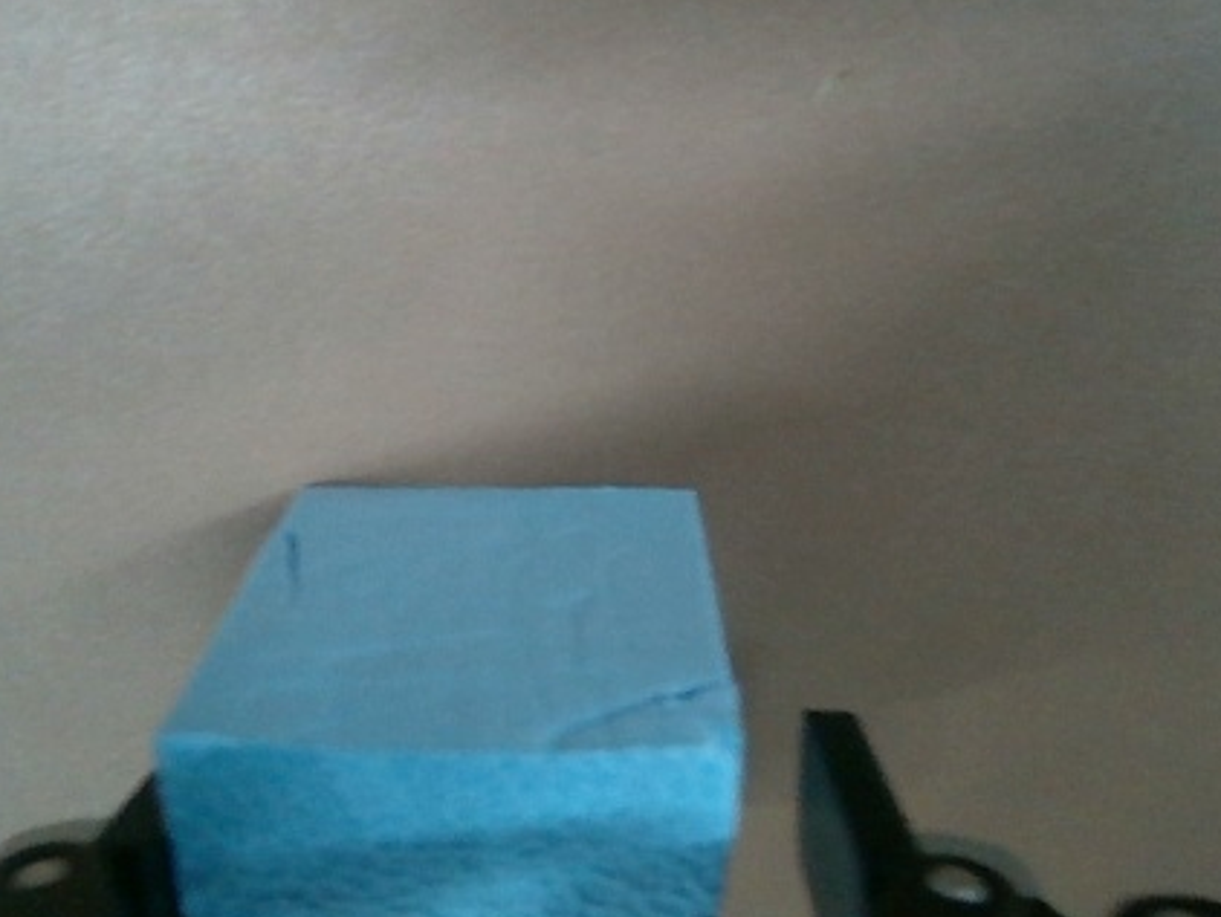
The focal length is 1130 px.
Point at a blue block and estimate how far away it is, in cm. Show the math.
Position in the image: (449, 753)
Endpoints: (160, 769), (739, 769)
Size in pixels = 739 - 160 = 579 px
Actual size ≈ 5.8 cm
Depth = focal length × actual size / size in pixels = 1130 × 5.8 / 579 = 11.3 cm
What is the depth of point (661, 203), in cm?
15.0
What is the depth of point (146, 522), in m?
0.166
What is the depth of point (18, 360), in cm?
15.8
